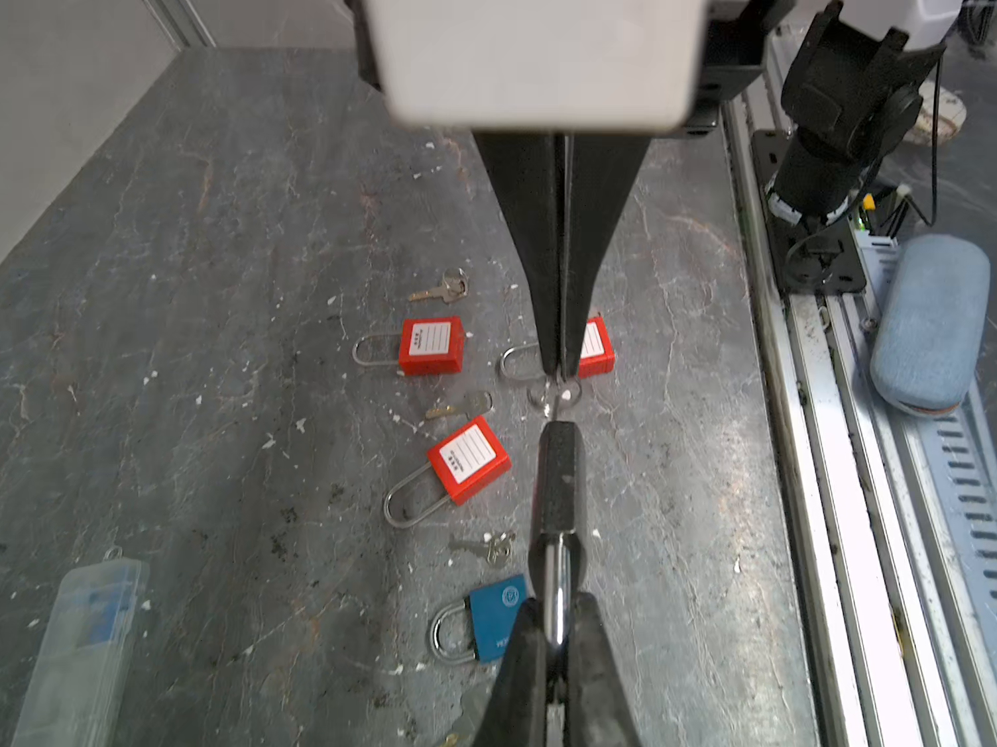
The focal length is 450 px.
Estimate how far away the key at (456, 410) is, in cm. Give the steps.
Physical size ≈ 4.3 cm
Opposite edges: (437, 418), (491, 398)
Size in pixels = sqrt((491 - 437)^2 + (418 - 398)^2) = 58 px
Distance = focal length * physical size / size in pixels = 450 * 4.3 / 58 = 33.4 cm
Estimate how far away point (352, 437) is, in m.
0.334
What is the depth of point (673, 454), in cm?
32.0
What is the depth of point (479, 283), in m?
0.399
